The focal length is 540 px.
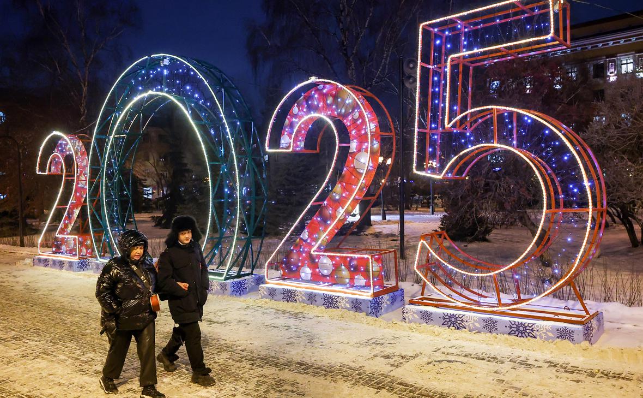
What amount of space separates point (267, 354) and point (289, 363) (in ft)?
1.51

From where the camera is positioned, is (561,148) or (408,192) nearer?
(561,148)

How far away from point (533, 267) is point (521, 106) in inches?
159

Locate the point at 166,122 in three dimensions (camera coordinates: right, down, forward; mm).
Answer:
(-11098, -5461, 38531)

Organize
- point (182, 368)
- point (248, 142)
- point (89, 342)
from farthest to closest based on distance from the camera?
point (248, 142)
point (89, 342)
point (182, 368)

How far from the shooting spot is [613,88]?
53.5 feet

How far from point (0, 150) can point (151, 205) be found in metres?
18.2

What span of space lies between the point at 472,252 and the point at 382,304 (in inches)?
339

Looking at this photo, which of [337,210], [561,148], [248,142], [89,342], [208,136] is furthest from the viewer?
[208,136]

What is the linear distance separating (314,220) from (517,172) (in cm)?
660

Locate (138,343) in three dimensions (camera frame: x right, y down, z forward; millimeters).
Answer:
(-1796, 1409, 5273)

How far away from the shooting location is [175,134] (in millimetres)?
31609

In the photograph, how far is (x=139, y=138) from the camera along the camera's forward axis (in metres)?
13.7

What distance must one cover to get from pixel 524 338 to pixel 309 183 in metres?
16.3

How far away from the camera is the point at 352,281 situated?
8.74 metres

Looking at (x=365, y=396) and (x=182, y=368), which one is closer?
(x=365, y=396)

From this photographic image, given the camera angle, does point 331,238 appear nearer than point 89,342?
No

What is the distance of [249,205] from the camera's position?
25.4 metres

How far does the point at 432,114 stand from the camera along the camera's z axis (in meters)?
8.15

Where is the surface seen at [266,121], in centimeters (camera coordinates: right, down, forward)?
(-270, -382, 2658)

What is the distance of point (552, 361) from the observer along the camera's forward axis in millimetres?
5938

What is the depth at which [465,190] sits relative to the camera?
1395cm

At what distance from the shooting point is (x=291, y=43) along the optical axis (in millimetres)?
20250
